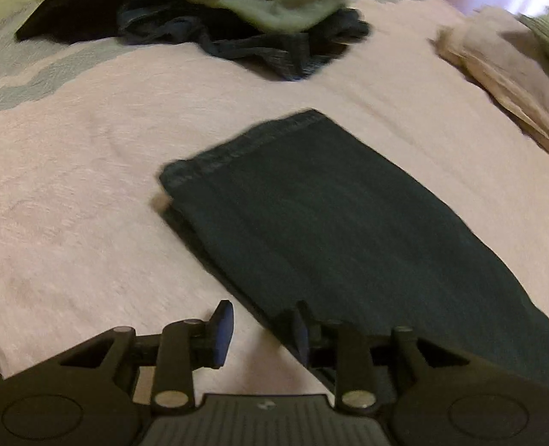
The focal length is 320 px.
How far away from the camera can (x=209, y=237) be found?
203 millimetres

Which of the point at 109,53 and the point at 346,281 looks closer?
the point at 346,281

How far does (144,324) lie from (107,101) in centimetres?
23.9

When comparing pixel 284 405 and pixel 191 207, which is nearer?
pixel 284 405

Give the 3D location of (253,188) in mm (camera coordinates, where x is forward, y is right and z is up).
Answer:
(231, -16, 26)

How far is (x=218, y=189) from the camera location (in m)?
0.22

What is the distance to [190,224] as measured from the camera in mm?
207

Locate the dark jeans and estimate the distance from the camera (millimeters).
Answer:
(317, 215), 229 millimeters

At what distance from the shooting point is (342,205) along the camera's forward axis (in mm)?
239

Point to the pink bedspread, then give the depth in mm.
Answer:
[59, 215], 203 mm

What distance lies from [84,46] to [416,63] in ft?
1.84

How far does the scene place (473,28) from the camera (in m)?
0.48

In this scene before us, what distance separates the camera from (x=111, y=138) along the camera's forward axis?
256mm

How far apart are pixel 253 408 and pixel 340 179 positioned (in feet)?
0.71

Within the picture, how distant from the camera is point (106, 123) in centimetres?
26.5

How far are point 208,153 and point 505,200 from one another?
0.38 metres

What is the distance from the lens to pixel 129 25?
0.33 meters

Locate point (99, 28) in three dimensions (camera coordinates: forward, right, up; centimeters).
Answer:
(33.8, -24.7, 28.2)
